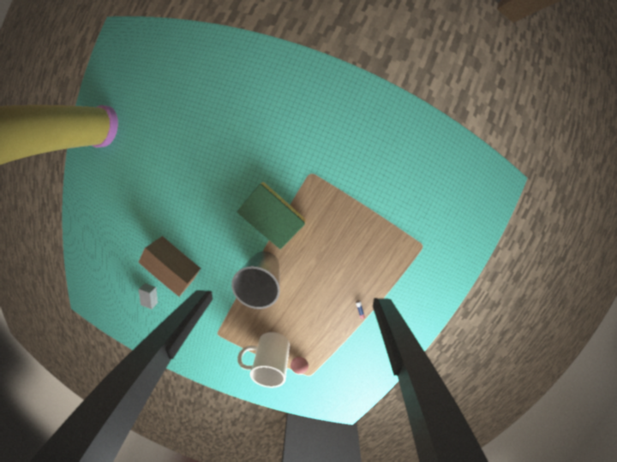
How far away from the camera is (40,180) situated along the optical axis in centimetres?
126.3

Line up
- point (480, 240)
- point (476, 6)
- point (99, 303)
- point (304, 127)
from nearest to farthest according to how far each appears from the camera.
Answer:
point (304, 127) → point (480, 240) → point (99, 303) → point (476, 6)

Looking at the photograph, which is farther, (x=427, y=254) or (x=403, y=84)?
(x=403, y=84)

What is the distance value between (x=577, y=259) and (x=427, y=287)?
2365 mm

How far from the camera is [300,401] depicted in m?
0.616

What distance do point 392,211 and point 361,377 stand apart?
43.8cm

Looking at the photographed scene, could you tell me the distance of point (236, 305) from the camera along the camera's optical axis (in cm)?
50.6

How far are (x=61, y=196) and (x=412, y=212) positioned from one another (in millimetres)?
2302

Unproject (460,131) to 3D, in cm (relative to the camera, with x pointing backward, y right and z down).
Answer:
(-38.3, 27.7, -18.2)

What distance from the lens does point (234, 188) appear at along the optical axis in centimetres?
43.0

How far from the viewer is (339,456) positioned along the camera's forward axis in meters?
1.256

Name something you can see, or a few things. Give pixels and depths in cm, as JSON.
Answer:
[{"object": "ball", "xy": [299, 365], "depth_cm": 51.4}, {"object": "mug", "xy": [270, 358], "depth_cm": 45.2}, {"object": "cup", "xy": [258, 281], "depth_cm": 46.0}, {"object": "block", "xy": [169, 265], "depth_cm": 41.7}, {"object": "battery", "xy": [360, 309], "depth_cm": 48.9}, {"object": "sponge", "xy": [272, 216], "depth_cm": 41.6}]

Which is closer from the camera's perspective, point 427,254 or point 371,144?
point 371,144

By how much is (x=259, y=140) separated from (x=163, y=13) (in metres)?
1.481

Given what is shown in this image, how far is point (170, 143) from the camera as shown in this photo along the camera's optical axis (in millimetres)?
403

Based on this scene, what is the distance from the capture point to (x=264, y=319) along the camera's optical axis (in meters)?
0.516

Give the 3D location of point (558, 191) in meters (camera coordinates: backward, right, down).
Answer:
(-1.203, 1.820, -0.290)

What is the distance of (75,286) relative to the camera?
0.525 meters
